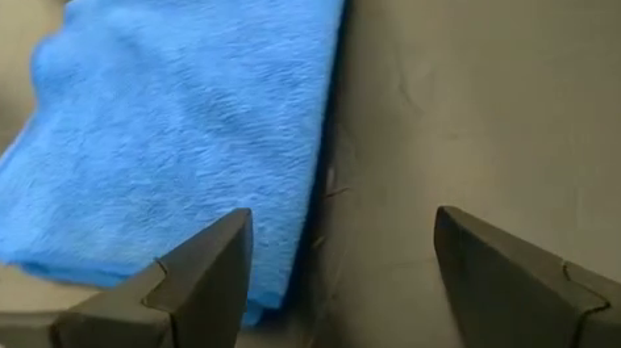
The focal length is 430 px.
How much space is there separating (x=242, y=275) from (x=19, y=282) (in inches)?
4.83

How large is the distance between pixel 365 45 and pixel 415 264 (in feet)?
0.275

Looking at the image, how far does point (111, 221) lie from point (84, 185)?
2.2 centimetres

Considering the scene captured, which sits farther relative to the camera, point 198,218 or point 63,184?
point 63,184

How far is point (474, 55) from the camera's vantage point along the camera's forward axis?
14.2 cm

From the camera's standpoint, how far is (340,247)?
0.129 meters

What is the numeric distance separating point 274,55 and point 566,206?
10.4 centimetres

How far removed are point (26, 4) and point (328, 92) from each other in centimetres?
23.3

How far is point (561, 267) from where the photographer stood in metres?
0.073

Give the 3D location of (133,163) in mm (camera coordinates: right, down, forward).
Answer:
(-66, -4, 156)

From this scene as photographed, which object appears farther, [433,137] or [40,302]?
[40,302]

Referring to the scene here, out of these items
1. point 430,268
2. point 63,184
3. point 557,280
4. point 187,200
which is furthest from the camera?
point 63,184

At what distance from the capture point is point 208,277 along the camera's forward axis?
7.1 cm

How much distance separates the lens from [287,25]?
0.520 ft

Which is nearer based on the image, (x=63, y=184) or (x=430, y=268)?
(x=430, y=268)

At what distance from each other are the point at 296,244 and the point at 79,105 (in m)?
0.124

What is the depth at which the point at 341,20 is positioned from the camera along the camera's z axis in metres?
0.169

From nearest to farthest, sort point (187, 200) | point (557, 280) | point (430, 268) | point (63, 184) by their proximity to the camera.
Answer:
point (557, 280), point (430, 268), point (187, 200), point (63, 184)

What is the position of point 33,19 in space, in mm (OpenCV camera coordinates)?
(-171, -96, 253)

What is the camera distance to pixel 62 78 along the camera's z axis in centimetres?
19.2

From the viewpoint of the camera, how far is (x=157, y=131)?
0.521 feet

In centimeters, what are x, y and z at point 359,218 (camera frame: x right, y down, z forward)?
(1.5, 1.3, 13.1)

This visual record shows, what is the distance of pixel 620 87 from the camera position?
0.123 m
